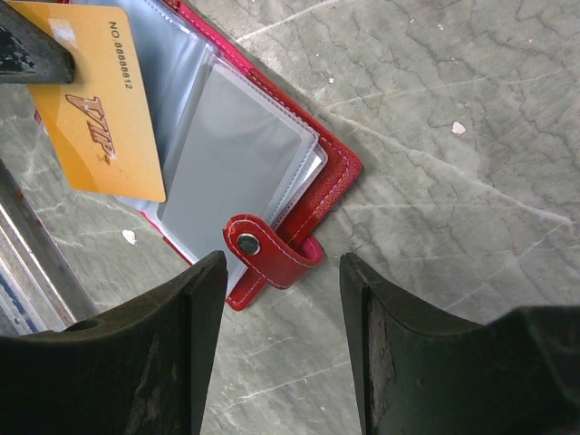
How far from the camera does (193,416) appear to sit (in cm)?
10.3

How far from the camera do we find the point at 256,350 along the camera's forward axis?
0.633 ft

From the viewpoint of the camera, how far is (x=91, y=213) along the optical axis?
21.8 centimetres

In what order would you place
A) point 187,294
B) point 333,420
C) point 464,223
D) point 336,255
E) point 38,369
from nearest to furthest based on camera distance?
point 38,369, point 187,294, point 464,223, point 336,255, point 333,420

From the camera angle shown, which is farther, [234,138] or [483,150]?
[234,138]

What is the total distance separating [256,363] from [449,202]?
0.444ft

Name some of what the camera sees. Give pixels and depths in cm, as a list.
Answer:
- orange-yellow plastic credit card (100, 118): 15.3 cm

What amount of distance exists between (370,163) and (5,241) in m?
0.291

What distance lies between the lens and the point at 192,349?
10.3 cm

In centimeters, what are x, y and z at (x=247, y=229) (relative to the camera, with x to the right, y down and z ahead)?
(-1.8, 0.6, 13.4)

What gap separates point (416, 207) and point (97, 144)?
0.465 ft

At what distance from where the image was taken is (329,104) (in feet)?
0.443

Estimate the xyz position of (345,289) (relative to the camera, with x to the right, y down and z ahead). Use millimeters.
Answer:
(19, 28, 135)

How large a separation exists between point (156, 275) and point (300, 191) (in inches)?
4.68

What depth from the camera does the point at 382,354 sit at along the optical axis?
82mm

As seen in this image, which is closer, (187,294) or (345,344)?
(187,294)

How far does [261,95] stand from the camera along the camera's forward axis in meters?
0.136

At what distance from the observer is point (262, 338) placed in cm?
18.8
